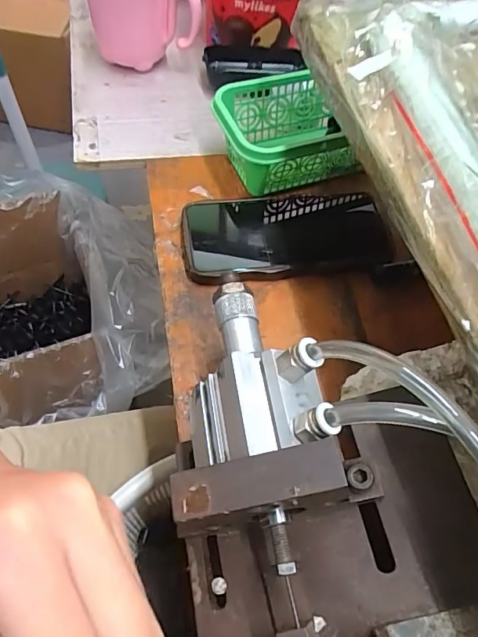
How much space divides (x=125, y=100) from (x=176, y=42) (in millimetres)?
83

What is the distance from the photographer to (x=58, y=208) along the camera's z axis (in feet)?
2.43

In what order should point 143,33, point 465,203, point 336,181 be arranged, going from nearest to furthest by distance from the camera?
1. point 465,203
2. point 336,181
3. point 143,33

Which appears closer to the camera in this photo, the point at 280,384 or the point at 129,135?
the point at 280,384

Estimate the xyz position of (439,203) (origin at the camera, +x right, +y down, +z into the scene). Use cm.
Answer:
(9.2, -5.2, 21.0)

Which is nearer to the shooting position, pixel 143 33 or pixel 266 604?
pixel 266 604

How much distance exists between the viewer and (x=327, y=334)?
32.7cm

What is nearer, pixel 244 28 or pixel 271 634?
pixel 271 634

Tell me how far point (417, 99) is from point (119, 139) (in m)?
0.29

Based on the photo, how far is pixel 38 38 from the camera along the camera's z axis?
1.31 meters

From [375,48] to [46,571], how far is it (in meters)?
0.31

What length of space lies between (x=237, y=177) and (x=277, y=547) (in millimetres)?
325

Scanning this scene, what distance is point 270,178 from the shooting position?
1.266 ft

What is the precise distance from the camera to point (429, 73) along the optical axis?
0.829ft

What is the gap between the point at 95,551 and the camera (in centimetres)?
12.2

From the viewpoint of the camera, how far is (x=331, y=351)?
0.19m

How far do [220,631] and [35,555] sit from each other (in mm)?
141

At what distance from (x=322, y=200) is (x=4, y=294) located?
0.70 metres

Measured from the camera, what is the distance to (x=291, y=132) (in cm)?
44.9

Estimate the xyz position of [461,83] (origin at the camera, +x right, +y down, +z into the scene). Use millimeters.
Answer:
(123, -130, 258)

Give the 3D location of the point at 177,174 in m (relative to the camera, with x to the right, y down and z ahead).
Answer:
(-0.056, -0.128, 0.411)

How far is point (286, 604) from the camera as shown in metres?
0.21

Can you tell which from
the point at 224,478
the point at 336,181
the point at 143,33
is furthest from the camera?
the point at 143,33
